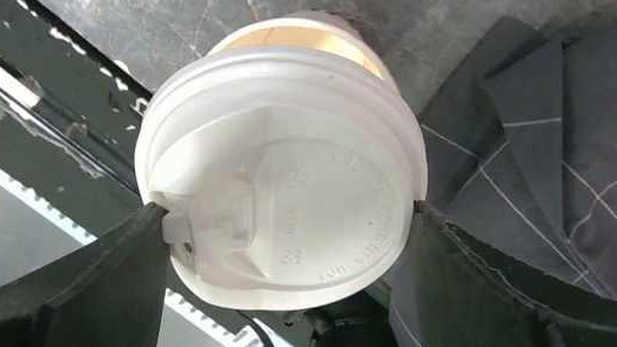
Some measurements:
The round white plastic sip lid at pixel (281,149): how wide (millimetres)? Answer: 78 millimetres or so.
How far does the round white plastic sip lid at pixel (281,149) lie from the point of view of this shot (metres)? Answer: The round white plastic sip lid at pixel (281,149) sits about 0.131 metres away.
